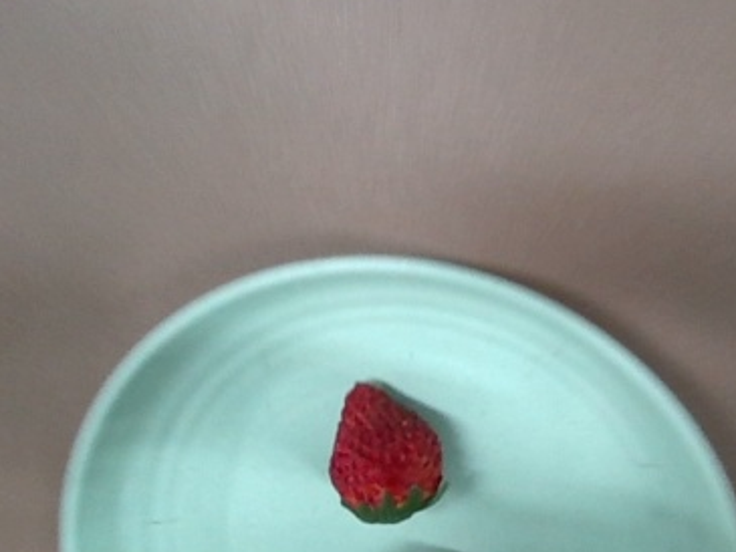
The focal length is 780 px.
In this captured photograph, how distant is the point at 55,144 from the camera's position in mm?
248

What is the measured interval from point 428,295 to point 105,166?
0.10 metres

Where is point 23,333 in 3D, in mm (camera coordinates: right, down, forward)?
(-108, 19, 262)

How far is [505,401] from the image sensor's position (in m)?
0.22

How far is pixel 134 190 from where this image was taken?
0.24 meters

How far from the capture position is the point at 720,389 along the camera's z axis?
0.674ft

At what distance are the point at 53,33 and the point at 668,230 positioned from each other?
18.1 cm

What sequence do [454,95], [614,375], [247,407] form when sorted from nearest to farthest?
[614,375] → [454,95] → [247,407]

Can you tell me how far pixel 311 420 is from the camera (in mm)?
237

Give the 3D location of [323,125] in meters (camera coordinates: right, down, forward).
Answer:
(-0.011, -0.041, 0.225)

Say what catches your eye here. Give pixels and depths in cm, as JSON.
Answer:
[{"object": "plate", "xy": [208, 472], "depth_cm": 24.8}]

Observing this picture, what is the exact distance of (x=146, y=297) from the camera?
0.816ft

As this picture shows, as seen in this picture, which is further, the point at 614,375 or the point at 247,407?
the point at 247,407

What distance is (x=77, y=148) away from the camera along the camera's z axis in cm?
24.6

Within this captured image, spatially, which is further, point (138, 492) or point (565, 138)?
point (138, 492)

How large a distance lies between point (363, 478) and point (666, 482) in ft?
0.27

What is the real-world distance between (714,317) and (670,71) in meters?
0.07

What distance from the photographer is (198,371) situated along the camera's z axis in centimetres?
23.5
